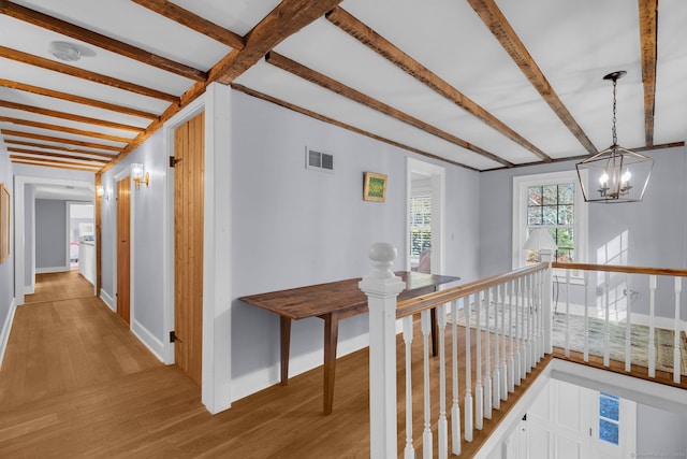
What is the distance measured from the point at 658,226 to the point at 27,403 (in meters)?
6.43

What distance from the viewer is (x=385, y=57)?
1894mm

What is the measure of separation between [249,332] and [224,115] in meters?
1.56

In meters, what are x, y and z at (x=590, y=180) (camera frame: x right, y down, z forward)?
(3.44, -0.69, 4.51)

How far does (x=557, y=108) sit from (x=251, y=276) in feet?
9.38

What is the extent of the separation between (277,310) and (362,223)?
62.5 inches

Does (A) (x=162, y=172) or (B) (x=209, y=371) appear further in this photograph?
(A) (x=162, y=172)

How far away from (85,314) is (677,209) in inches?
307

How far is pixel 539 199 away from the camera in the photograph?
16.4 feet

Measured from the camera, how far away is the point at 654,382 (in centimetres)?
251

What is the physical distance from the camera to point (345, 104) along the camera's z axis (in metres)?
2.67

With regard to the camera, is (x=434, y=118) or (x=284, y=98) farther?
(x=434, y=118)

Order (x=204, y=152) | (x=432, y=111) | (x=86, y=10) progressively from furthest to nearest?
(x=432, y=111) > (x=204, y=152) > (x=86, y=10)

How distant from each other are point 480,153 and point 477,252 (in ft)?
6.19

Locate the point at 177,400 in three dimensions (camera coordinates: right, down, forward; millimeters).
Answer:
(-1193, 1228, 2330)

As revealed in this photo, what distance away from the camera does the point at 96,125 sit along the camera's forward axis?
10.2 ft

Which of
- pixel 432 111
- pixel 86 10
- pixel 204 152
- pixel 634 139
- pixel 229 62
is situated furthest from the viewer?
pixel 634 139

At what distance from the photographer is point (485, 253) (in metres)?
5.47

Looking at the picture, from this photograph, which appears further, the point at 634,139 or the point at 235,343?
the point at 634,139

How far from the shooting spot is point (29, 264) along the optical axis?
6.11 metres

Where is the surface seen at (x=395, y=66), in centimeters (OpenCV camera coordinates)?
(33, -103, 205)

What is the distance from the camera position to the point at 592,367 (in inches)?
109

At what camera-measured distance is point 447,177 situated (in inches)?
188
